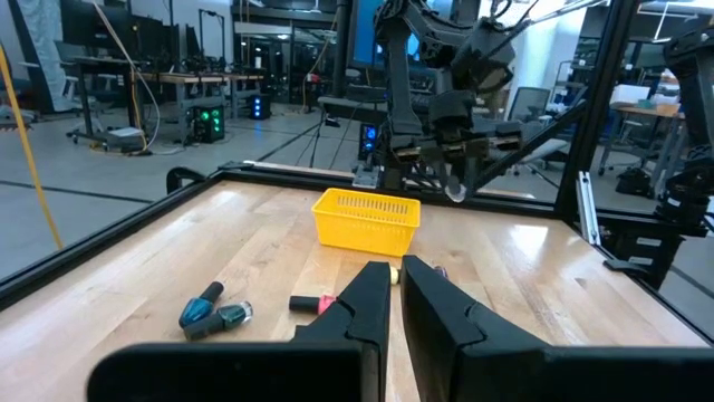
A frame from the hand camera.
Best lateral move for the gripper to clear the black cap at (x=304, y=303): right.
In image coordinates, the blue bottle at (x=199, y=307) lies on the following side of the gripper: left.
